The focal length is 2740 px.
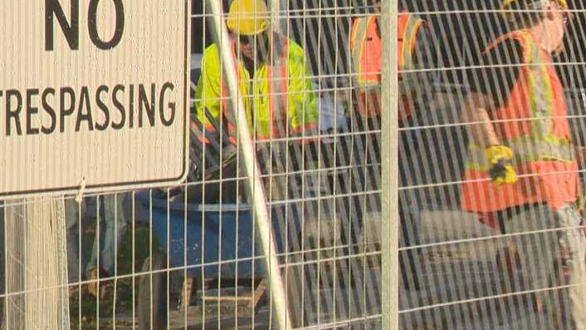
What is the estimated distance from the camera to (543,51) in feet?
33.6

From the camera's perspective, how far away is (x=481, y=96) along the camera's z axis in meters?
9.65

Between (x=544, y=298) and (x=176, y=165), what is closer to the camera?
(x=176, y=165)

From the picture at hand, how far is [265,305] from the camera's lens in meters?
13.5

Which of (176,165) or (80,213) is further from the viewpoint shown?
(80,213)

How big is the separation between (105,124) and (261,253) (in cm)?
205

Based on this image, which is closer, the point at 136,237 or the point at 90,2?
the point at 90,2

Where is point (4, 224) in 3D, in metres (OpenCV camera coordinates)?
(-1.25, 0.25, 11.92)

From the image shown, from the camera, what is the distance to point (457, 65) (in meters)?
9.49

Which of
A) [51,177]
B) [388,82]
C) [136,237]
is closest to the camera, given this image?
[51,177]

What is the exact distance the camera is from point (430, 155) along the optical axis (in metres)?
9.33

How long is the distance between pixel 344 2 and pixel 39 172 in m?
2.04

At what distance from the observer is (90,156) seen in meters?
7.36

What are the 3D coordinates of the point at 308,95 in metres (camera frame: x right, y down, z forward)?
(0.05, -0.22, 8.83)

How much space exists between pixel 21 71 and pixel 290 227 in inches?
84.4

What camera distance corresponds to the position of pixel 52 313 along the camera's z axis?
10363mm

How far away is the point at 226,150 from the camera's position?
10.2 meters

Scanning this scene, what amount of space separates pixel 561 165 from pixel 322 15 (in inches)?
70.8

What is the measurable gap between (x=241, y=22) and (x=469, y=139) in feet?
3.84

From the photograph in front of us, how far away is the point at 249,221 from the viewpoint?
12.4m

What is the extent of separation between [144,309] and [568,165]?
3055mm

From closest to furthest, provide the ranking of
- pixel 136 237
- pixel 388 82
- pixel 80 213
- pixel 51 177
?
pixel 51 177 < pixel 388 82 < pixel 80 213 < pixel 136 237

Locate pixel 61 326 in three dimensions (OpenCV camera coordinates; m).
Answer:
(-0.86, 0.60, 10.24)
